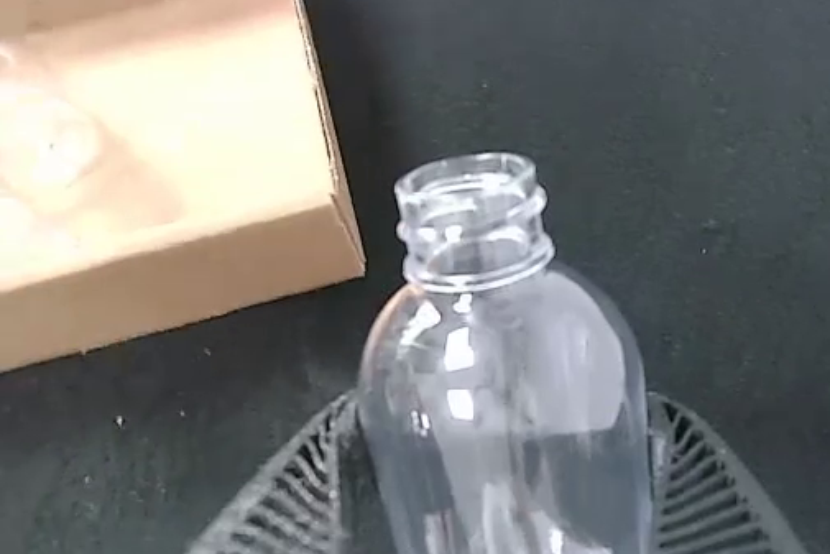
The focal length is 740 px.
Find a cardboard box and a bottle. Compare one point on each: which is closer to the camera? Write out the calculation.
Cardboard box: at (110, 4), depth ≈ 31.0 cm
Bottle: at (502, 390), depth ≈ 10.6 cm
Comparison: 10.6 < 31.0
Closer to the camera: bottle
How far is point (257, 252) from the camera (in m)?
0.231
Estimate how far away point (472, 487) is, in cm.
10.9
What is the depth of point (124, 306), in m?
0.242
